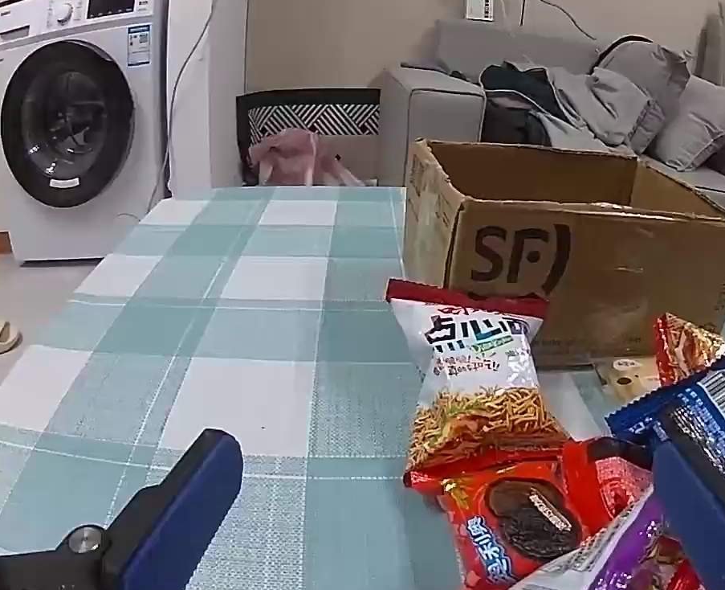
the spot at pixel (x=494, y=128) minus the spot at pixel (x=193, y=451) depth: 40.3 inches
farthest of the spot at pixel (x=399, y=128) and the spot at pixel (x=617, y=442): the spot at pixel (x=399, y=128)
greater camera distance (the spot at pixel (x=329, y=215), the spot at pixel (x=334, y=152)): the spot at pixel (x=334, y=152)
